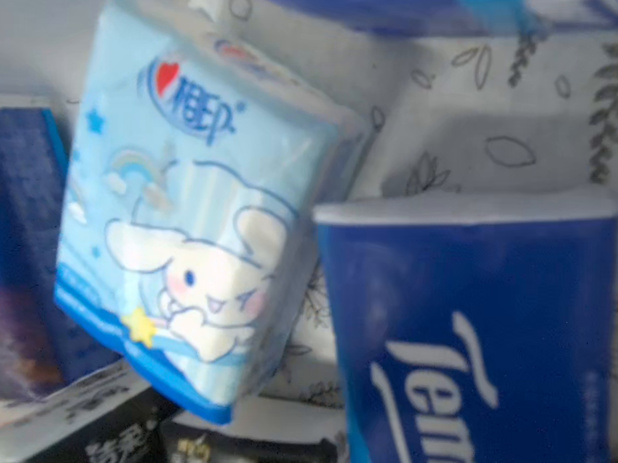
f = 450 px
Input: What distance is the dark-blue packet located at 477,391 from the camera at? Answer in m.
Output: 0.067
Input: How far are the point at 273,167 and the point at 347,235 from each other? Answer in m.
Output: 0.018
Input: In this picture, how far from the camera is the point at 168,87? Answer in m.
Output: 0.090
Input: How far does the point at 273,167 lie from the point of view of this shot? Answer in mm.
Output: 83
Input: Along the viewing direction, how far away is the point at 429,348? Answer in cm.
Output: 7.0
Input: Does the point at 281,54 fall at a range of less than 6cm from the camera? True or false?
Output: false
